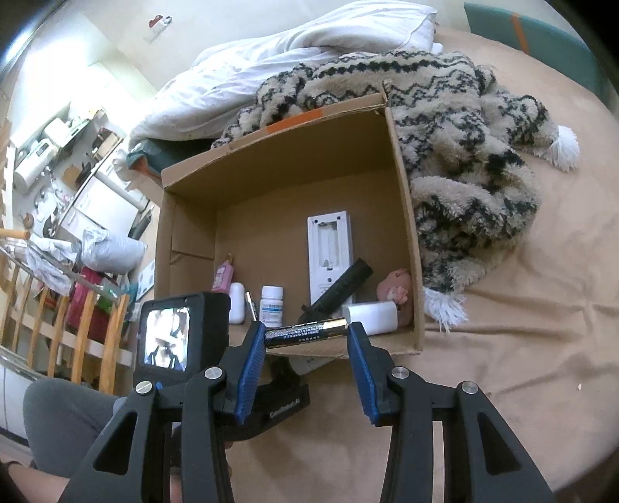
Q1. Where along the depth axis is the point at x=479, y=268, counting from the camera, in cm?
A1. 19.1 centimetres.

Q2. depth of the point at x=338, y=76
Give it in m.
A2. 0.313 metres.

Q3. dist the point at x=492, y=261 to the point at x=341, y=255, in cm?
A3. 16.3 centimetres.

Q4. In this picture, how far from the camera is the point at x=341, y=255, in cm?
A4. 23.9 centimetres.

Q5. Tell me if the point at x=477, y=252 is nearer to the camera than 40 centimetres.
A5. Yes.

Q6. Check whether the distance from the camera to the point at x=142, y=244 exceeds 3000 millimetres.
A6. No.

